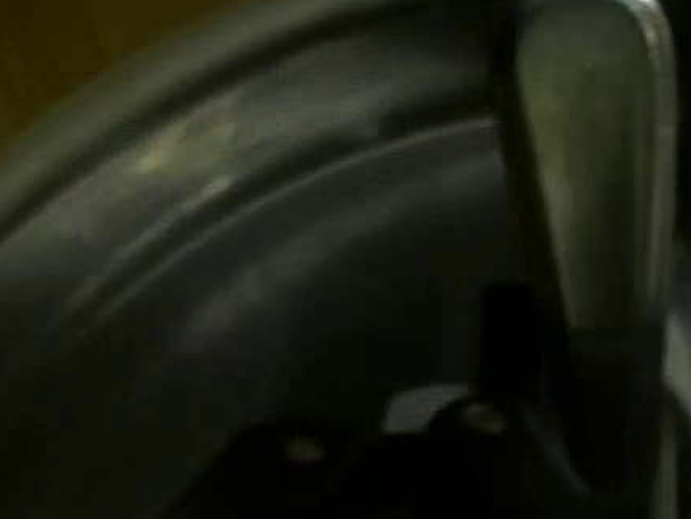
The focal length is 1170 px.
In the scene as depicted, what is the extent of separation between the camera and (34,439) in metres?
0.15

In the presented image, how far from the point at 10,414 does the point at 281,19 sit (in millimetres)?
57

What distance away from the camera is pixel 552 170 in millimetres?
127

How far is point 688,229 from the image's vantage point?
153 millimetres

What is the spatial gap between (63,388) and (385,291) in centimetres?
4.6

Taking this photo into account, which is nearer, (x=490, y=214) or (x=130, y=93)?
(x=130, y=93)

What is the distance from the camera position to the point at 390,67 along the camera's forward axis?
154 millimetres

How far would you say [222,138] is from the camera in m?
0.15

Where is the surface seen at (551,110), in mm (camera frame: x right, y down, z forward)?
(22, -16, 125)

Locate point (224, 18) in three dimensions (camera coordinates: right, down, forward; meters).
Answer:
(-0.014, -0.029, 0.144)

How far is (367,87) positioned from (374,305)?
0.03m

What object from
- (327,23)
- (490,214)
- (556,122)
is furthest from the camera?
(490,214)

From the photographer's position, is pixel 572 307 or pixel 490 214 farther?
pixel 490 214

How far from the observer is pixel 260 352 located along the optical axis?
163mm

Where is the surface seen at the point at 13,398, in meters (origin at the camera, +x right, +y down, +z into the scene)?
(-0.039, 0.016, 0.144)

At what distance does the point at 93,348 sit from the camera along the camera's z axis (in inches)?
5.93

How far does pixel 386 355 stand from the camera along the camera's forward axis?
172 mm

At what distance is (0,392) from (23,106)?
0.464 ft

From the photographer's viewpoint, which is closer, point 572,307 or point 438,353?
point 572,307

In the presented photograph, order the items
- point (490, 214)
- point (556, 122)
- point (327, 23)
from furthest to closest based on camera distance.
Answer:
point (490, 214)
point (327, 23)
point (556, 122)

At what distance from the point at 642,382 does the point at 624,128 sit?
3.2 cm

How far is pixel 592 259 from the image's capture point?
5.11 inches
